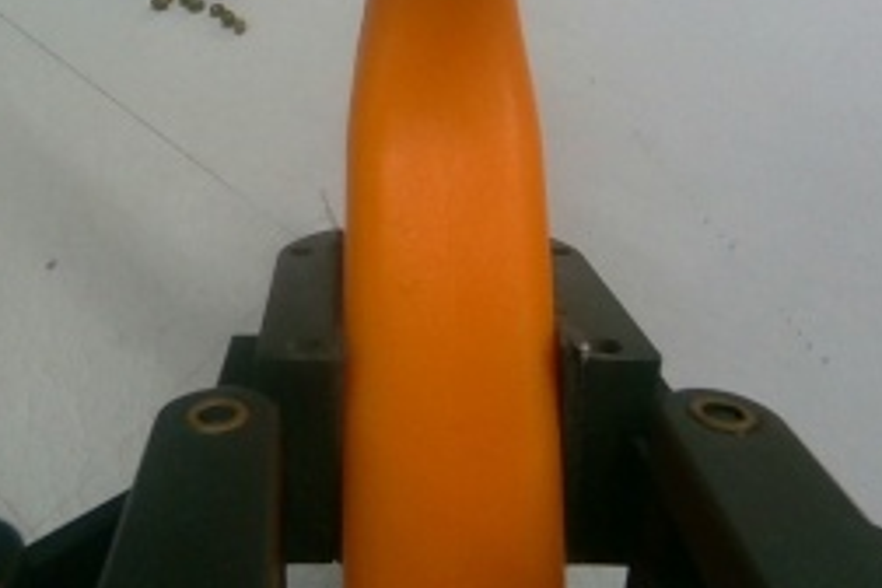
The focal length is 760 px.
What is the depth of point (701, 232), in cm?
20.1
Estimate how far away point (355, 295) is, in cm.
8.5
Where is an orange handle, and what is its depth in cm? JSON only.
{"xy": [453, 537], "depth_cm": 7.3}
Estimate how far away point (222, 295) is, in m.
0.194
